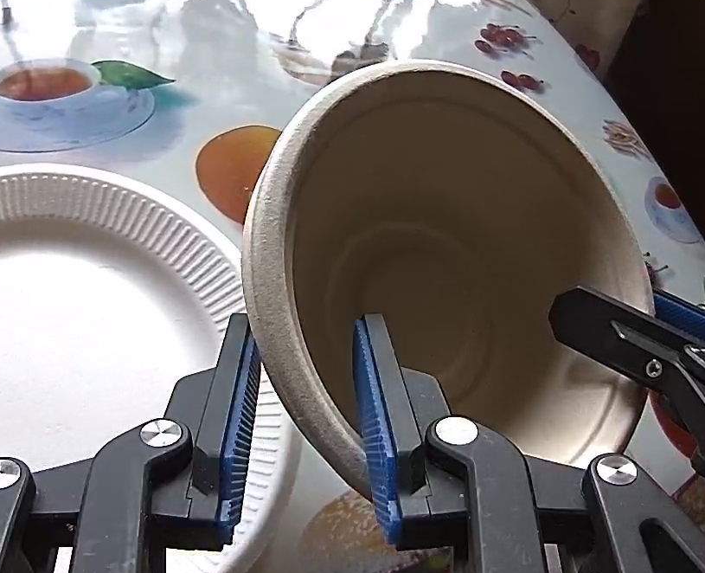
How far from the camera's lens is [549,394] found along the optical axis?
167mm

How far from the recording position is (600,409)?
151 mm

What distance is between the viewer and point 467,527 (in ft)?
0.23

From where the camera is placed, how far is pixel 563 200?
0.17 metres

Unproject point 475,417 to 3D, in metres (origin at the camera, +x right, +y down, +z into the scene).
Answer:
(0.041, 0.045, 0.172)

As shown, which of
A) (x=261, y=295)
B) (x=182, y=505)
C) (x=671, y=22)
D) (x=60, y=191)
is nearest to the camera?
(x=182, y=505)

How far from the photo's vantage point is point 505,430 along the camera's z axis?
165 millimetres

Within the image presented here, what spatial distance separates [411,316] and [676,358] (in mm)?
86

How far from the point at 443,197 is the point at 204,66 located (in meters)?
0.18

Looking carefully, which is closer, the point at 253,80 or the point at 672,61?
the point at 253,80

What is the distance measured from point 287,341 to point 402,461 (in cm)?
3.5

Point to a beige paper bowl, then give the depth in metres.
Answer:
[444, 237], 0.183 metres

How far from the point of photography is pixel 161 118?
24.5 cm

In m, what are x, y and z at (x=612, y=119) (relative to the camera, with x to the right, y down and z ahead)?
(0.238, -0.139, 0.423)

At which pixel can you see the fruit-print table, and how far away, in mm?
(45,4), 248 mm

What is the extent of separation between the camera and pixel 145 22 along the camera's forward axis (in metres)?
0.27

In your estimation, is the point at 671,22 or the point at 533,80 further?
the point at 671,22

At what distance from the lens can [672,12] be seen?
2.796ft

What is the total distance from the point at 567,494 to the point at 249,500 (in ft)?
0.34

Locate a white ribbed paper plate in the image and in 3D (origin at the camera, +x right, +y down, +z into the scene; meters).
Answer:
(20, 349), at (-0.118, 0.027, 0.165)
